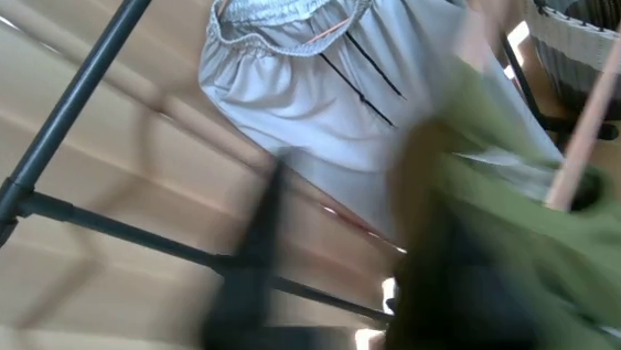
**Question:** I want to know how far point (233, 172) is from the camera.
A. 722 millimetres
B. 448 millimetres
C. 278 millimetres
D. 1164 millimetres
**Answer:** A

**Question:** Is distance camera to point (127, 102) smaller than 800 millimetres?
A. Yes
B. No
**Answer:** A

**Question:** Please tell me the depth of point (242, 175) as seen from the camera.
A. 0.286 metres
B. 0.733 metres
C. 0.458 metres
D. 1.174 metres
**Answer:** B

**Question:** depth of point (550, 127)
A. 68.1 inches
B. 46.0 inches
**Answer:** B

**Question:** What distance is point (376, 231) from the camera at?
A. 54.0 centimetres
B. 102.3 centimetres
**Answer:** B

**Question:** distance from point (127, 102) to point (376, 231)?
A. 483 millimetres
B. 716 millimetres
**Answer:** B

